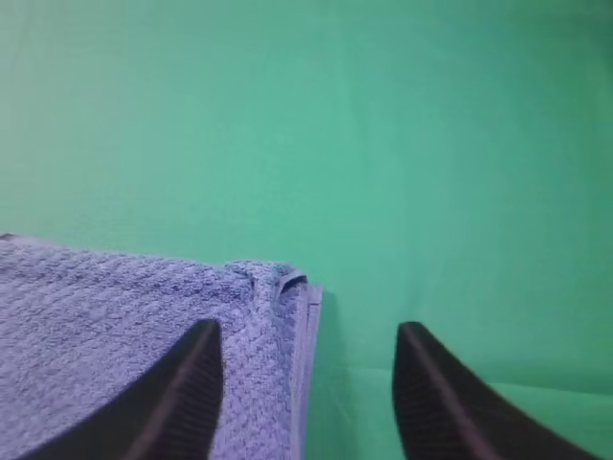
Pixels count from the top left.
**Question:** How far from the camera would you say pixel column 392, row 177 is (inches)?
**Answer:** Pixel column 392, row 177 is at a depth of 14.5 inches.

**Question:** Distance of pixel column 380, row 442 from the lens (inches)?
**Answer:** The range from the camera to pixel column 380, row 442 is 12.2 inches.

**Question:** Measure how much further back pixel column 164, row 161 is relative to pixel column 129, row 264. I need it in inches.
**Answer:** The range offset of pixel column 164, row 161 beyond pixel column 129, row 264 is 2.2 inches.

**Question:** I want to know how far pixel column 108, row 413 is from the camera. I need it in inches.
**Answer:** The distance from the camera to pixel column 108, row 413 is 3.0 inches.

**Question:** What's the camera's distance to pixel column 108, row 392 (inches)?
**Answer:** Seen from the camera, pixel column 108, row 392 lies at a depth of 11.3 inches.

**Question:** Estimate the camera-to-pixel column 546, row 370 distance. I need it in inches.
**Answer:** Pixel column 546, row 370 has a depth from the camera of 12.9 inches.

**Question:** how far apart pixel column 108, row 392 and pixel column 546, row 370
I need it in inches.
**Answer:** From pixel column 108, row 392 to pixel column 546, row 370 it is 11.3 inches.

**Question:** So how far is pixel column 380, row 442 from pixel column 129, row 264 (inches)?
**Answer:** Pixel column 380, row 442 and pixel column 129, row 264 sit about 7.9 inches from each other.

